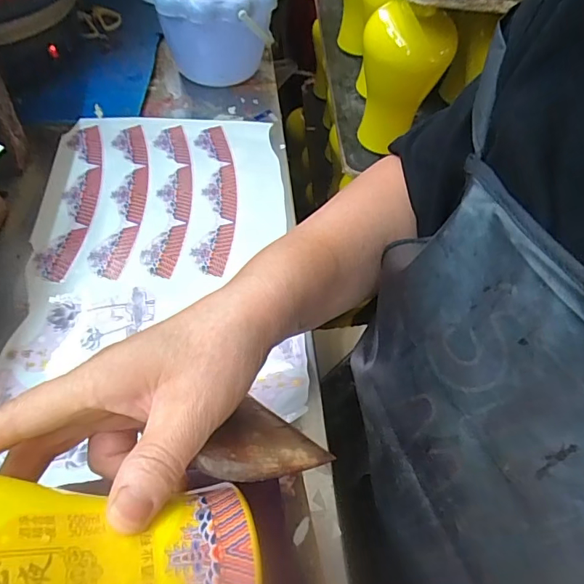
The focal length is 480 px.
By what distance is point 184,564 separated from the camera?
0.628 ft

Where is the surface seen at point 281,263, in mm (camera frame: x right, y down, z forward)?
(-6, -16, 264)

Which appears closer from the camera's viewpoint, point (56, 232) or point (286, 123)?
point (56, 232)

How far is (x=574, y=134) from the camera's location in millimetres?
195

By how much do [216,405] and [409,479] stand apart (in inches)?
4.04

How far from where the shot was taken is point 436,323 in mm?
225

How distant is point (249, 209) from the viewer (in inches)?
18.55

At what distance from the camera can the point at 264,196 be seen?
48.3cm

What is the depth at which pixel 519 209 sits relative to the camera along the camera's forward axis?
0.677 feet

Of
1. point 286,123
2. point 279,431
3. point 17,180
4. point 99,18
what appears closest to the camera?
point 279,431

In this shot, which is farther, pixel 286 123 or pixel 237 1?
pixel 286 123

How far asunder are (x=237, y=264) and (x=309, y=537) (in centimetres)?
22.9

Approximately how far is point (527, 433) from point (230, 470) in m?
0.123

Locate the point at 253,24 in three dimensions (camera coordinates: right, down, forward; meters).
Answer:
(-0.042, -0.287, 0.505)

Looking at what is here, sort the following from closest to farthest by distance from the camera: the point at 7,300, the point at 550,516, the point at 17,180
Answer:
the point at 550,516, the point at 7,300, the point at 17,180

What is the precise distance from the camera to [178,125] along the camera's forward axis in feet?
1.743

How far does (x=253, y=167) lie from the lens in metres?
0.509

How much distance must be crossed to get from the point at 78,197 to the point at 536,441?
0.438 meters

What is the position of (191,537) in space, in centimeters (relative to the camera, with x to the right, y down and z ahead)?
(-4.2, 10.1, 19.9)

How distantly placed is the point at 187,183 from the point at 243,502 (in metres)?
0.351

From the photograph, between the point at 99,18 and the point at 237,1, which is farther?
the point at 99,18

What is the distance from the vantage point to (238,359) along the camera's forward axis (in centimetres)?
22.4

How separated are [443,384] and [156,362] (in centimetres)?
13.0
